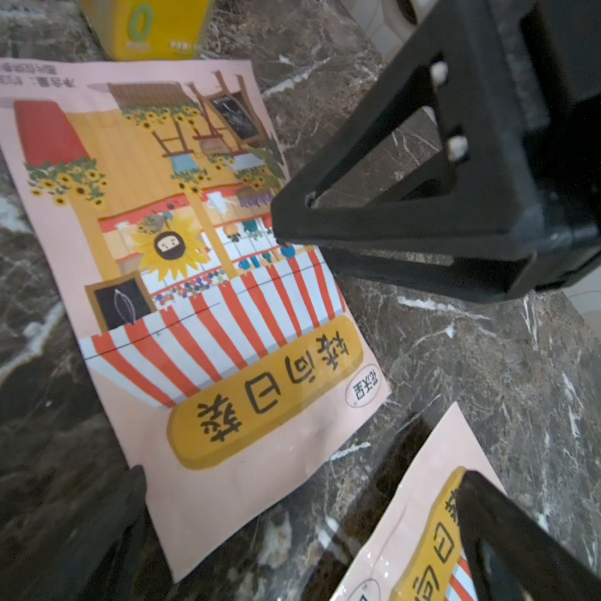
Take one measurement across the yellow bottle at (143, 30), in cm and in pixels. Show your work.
Real span: about 4.5 cm
Edge pixels: (93, 30), (202, 30)
Apparent span = 202 - 93 = 109 px
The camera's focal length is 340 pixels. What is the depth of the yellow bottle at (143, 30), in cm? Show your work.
Distance from the camera = focal length * real span / apparent span = 340 * 4.5 / 109 = 14.0 cm
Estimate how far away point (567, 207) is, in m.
0.082
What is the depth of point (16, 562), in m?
0.083
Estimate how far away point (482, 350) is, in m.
0.210
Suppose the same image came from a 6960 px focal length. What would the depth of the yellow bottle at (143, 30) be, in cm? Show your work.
Distance from the camera = focal length * real span / apparent span = 6960 * 4.5 / 109 = 287.3 cm
